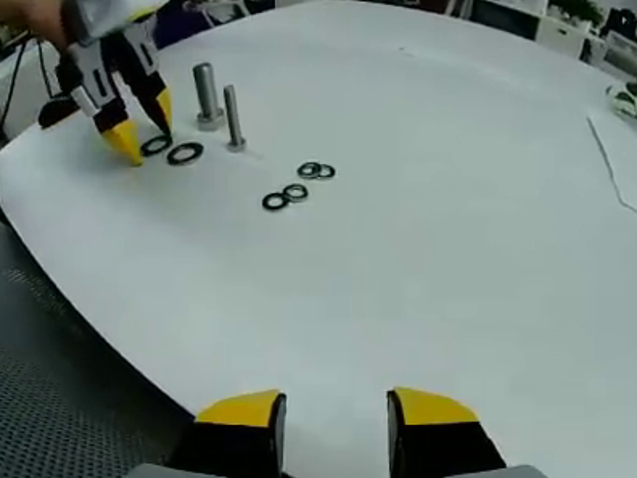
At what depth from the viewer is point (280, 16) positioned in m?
0.755

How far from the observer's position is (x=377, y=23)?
684 mm

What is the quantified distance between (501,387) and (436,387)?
36 mm

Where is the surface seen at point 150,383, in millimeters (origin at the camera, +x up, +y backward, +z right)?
(-76, -151, -88)

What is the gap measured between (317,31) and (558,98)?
48.1 cm

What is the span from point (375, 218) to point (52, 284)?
0.794 ft

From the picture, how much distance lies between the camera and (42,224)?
23.3cm

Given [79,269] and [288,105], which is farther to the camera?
[288,105]

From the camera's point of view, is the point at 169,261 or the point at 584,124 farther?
the point at 584,124

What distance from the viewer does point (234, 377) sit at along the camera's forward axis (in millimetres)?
153

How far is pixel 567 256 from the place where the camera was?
0.653ft

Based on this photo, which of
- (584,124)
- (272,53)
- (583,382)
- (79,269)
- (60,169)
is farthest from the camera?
(272,53)

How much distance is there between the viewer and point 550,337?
6.26 inches

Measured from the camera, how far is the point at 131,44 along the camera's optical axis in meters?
0.236

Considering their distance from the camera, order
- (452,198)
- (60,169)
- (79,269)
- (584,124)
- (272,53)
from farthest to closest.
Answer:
1. (272,53)
2. (584,124)
3. (60,169)
4. (452,198)
5. (79,269)

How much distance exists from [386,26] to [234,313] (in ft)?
2.434

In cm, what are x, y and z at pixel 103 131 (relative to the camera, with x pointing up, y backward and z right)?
(9.4, -24.0, -18.6)

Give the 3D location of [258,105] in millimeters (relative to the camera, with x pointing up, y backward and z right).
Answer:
(148, -353, -67)

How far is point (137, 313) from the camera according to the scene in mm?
177

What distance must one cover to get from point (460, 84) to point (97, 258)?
0.467 metres

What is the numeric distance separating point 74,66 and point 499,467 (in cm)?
33.7

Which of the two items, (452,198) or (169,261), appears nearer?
(169,261)

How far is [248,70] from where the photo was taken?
44.3 centimetres
